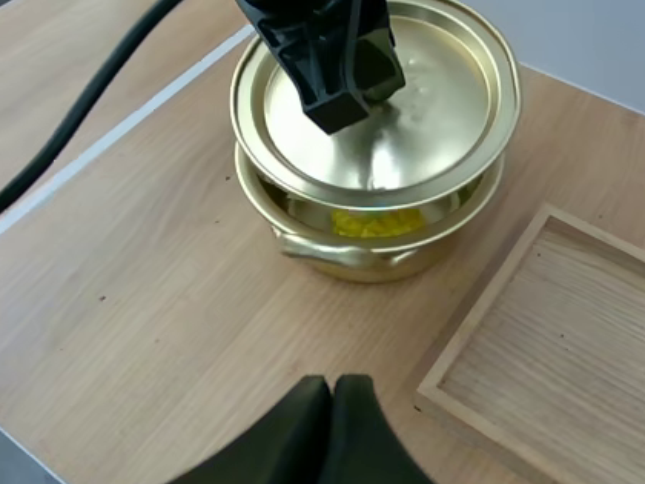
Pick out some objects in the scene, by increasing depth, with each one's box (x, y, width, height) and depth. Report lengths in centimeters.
gold metal pot: [235, 146, 269, 137]; 32.0 cm
yellow object: [330, 209, 97, 29]; 32.8 cm

